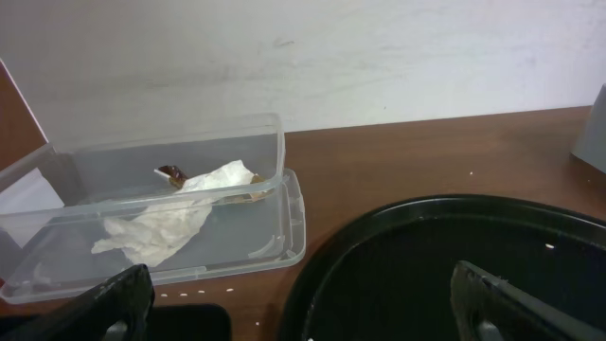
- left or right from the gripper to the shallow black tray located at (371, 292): right
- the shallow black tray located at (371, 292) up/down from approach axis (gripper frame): 152 mm down
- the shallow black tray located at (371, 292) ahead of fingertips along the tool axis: 134 mm
